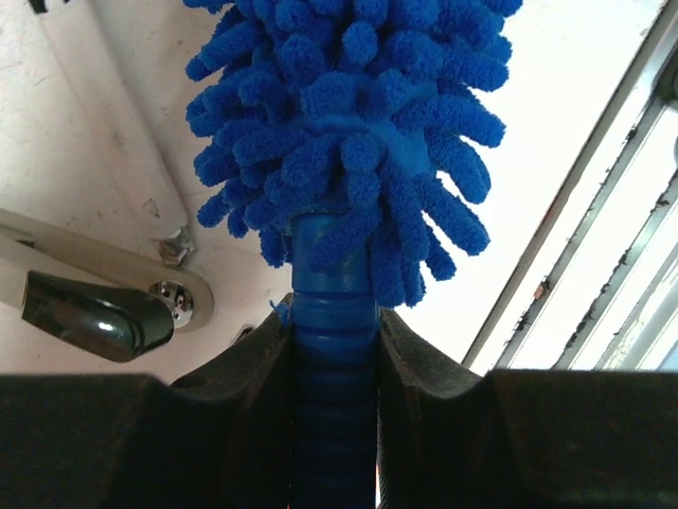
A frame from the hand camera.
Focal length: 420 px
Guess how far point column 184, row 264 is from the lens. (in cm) I'd say 23.5 cm.
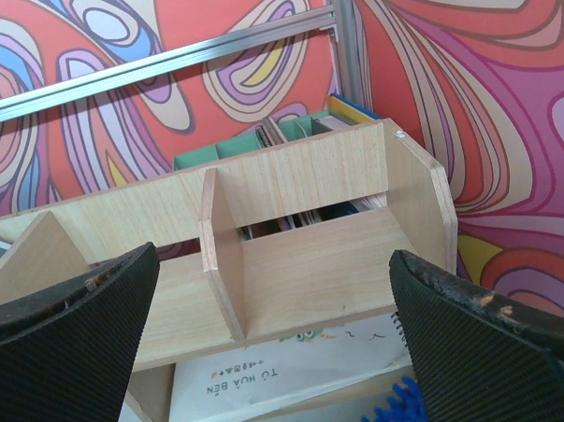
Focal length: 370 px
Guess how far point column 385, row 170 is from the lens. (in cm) I'd say 40.7 cm.
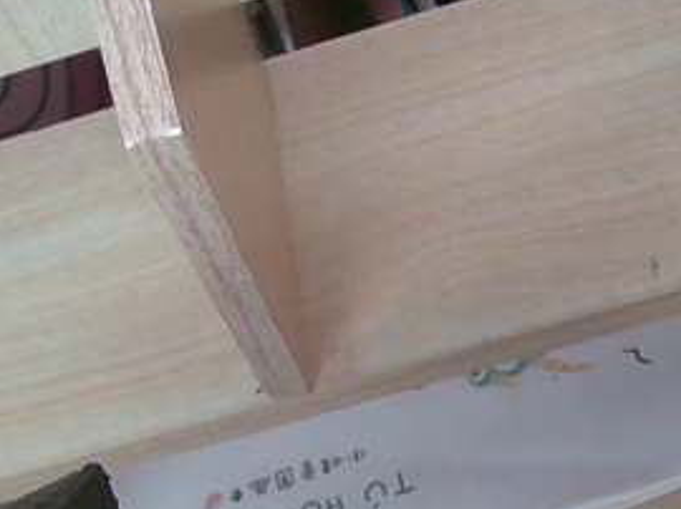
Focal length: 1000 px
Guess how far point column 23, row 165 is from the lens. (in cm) I'd say 35.8 cm.
